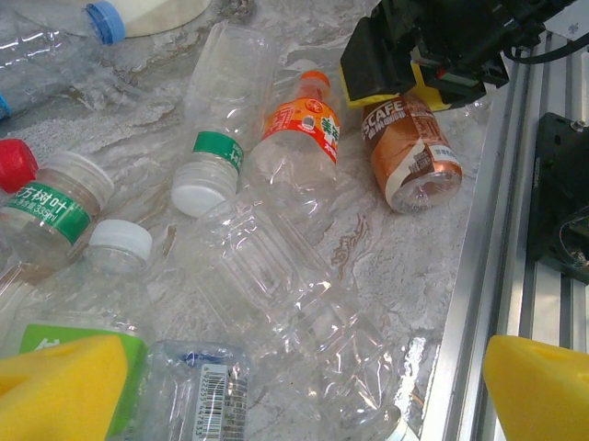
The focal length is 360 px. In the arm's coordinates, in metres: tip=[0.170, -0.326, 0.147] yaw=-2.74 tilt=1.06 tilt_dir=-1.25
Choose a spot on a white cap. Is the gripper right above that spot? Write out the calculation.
White cap: at (121, 234)
Spot straight below the gripper: (268, 417)
Error right in the image ~ -0.089 m
Error up in the image ~ 0.082 m
Image right, in the arm's axes = (cos(yaw), sin(yaw)) = (cos(-2.74), sin(-2.74)) = (-0.920, -0.391)
Image up, in the arm's axes = (-sin(yaw), cos(yaw)) = (0.391, -0.920)
Move = error right * image right + error up * image up = -0.089 * (-0.920, -0.391) + 0.082 * (0.391, -0.920) = (0.114, -0.041) m
New position = tip + move = (0.170, -0.326) + (0.114, -0.041) = (0.284, -0.367) m
Distance to move = sqrt(0.114**2 + (-0.041)**2) = 0.121 m
Lined up (within 0.02 m)? 0.121 >= 0.02, so no
